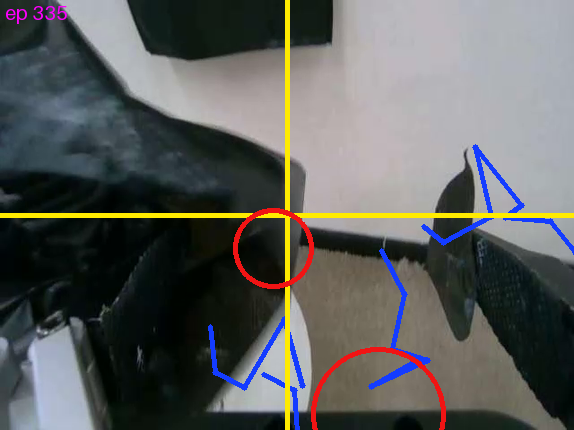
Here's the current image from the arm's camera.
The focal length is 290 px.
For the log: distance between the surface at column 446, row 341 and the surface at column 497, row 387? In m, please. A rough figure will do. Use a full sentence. The surface at column 497, row 387 lies at a distance from the surface at column 446, row 341 of about 0.09 m.
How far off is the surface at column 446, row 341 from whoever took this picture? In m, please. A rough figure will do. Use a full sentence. In this image, the depth of the surface at column 446, row 341 is roughly 0.56 m.
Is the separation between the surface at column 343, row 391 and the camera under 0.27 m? Nope.
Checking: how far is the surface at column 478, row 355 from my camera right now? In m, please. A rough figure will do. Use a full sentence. The surface at column 478, row 355 has a depth from the camera of 0.54 m.
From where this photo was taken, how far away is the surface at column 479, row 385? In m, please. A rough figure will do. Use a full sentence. The z-distance from the camera to the surface at column 479, row 385 is 0.51 m.
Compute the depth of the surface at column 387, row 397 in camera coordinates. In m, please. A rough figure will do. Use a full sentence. In this image, the depth of the surface at column 387, row 397 is roughly 0.53 m.
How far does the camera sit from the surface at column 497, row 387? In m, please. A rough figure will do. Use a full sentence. Relative to the camera, the surface at column 497, row 387 sits at a depth of 0.51 m.
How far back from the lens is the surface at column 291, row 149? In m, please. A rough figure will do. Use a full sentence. The estimated depth of the surface at column 291, row 149 from the camera is 0.56 m.
